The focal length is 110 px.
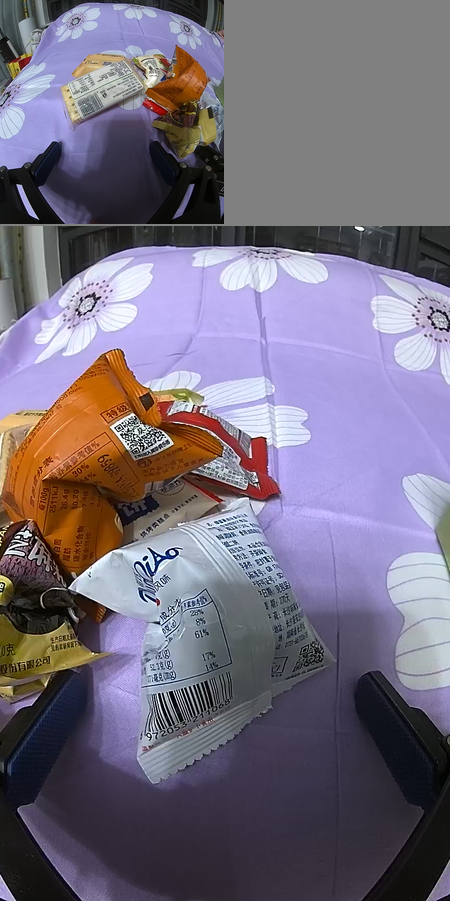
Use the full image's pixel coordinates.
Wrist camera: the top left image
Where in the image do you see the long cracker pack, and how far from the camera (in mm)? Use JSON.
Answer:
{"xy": [102, 91], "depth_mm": 124}

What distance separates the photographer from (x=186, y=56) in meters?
0.10

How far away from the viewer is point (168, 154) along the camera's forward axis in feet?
0.26

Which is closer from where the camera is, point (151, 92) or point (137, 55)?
point (151, 92)

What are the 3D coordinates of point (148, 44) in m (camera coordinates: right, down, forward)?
(0.136, -0.245, 0.313)

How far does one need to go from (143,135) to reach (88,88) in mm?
87

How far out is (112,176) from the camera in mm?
88

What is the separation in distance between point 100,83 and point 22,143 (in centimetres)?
13.1

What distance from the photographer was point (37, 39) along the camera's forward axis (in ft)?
1.10

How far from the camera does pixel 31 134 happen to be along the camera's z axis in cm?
10.6

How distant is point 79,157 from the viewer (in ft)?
0.32

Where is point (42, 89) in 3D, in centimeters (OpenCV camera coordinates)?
(-12.3, -4.1, 15.6)

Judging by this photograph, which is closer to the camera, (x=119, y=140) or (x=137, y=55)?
(x=119, y=140)

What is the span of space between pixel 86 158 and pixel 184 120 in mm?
105

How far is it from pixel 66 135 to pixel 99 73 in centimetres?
8.8

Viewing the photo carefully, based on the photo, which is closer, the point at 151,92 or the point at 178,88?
the point at 178,88

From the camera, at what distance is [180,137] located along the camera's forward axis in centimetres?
8.4

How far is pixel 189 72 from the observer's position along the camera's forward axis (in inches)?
3.60
